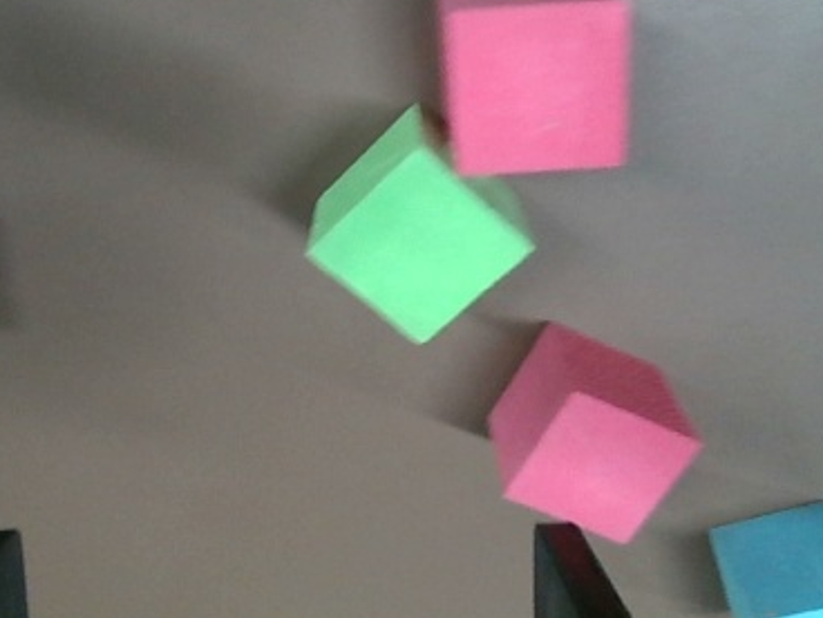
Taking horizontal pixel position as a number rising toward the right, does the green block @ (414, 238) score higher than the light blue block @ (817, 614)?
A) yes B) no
B
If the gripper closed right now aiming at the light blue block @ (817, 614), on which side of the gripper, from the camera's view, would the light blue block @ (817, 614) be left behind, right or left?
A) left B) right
B
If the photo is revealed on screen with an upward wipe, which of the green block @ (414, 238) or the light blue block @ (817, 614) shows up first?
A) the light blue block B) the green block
A
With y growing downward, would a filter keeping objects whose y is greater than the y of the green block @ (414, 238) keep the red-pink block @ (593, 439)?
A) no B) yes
B
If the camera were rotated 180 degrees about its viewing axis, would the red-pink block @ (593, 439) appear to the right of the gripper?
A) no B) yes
A
